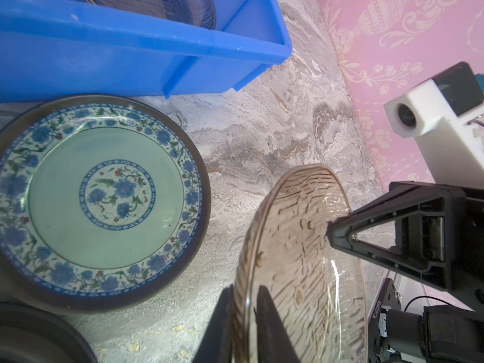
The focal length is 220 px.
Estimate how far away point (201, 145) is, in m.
0.24
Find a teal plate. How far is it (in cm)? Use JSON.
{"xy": [89, 198], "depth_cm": 16.1}
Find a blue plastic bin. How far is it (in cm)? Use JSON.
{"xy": [29, 46], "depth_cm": 10.5}
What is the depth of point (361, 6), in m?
0.55
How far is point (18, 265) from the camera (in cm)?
12.5
